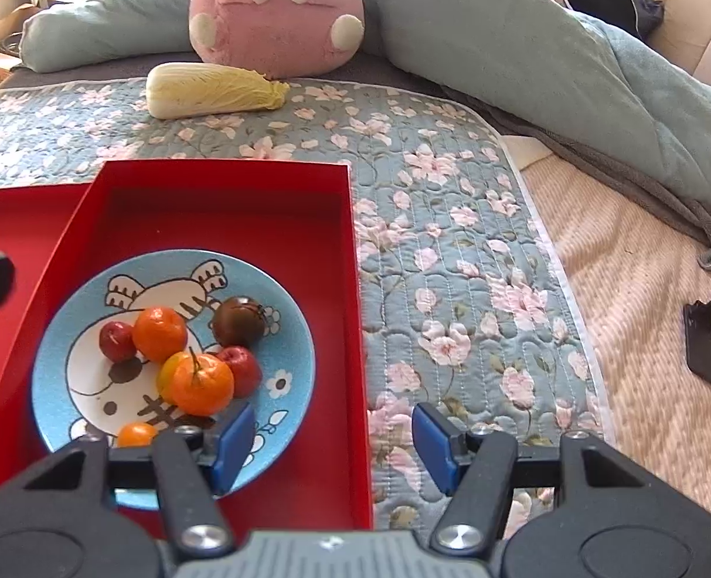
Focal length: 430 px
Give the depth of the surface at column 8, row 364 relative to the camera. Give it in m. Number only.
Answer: 0.214
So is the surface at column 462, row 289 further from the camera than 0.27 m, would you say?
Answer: Yes
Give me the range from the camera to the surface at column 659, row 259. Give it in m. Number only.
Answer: 0.491
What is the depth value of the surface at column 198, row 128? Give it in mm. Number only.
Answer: 536
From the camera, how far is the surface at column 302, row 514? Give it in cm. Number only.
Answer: 24.4
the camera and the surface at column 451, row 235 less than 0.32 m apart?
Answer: No
